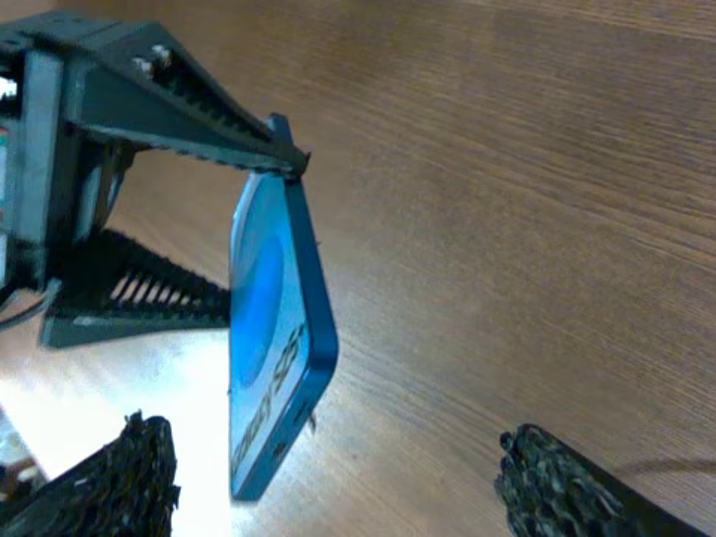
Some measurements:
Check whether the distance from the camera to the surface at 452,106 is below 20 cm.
No.
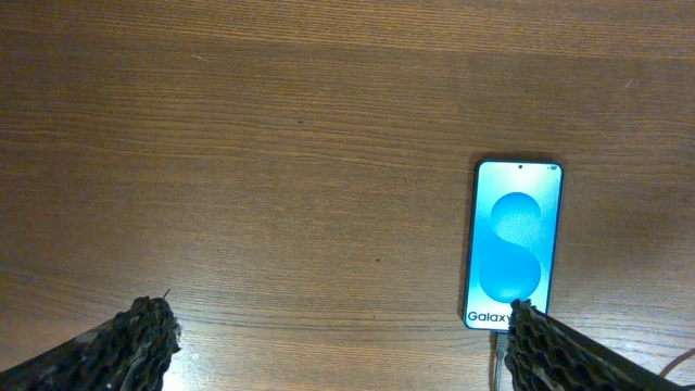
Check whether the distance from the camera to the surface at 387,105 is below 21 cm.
No.
